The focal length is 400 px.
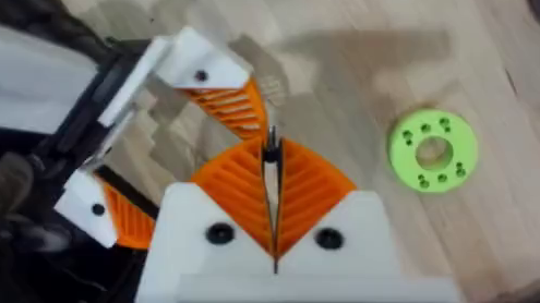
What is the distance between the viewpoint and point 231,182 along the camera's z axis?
0.557 feet

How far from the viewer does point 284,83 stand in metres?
0.433

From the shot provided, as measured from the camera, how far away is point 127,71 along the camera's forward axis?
0.812 ft

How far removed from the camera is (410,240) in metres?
0.466

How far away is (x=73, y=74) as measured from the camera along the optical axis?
23.7 cm

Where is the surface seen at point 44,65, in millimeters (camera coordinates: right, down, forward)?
(-127, -48, 221)

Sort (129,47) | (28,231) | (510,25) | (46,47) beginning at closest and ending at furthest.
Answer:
1. (46,47)
2. (129,47)
3. (510,25)
4. (28,231)

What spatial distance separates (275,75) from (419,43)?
0.500ft

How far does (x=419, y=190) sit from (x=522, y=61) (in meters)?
0.166

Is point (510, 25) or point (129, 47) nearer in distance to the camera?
point (129, 47)

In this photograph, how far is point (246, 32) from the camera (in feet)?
1.384

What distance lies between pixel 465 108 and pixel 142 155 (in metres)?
0.365

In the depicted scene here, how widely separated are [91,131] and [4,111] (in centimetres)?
6.2

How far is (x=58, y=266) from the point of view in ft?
5.186

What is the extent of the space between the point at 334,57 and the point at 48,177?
0.949 ft

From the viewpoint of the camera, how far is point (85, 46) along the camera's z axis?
268 mm

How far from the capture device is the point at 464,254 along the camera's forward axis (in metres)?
0.464

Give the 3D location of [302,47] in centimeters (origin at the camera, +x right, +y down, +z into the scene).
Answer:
(3.5, -11.1, 42.0)

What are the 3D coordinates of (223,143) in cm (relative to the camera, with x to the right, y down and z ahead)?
(-5.4, -1.0, 45.9)

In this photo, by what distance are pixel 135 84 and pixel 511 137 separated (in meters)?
0.382

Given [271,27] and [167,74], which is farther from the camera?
[271,27]

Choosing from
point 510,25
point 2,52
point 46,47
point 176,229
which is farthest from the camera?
point 510,25

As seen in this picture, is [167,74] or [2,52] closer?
[2,52]
